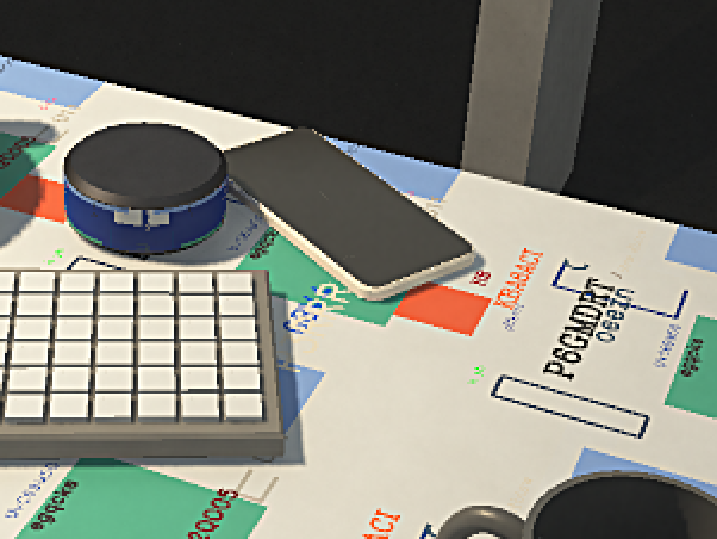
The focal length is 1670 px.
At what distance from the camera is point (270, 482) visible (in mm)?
717

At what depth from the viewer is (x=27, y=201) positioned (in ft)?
2.922

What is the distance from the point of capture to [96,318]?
784mm

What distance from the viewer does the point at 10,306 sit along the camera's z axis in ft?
2.565

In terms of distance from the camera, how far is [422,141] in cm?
282.4

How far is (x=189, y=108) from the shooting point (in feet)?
3.241

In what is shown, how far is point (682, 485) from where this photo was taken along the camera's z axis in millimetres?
579

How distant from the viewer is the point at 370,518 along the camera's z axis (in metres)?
0.703

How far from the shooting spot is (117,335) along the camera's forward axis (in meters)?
0.769
